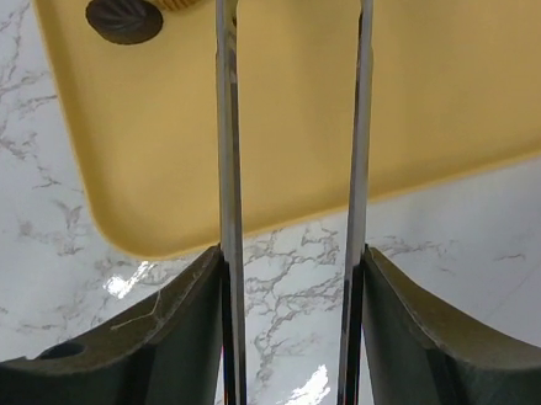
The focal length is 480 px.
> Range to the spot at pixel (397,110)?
23.0 cm
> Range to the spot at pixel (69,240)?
26.5 cm
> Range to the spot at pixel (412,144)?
22.9 cm
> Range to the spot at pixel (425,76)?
22.7 cm
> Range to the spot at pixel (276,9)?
23.8 cm
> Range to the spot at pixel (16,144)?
26.9 cm
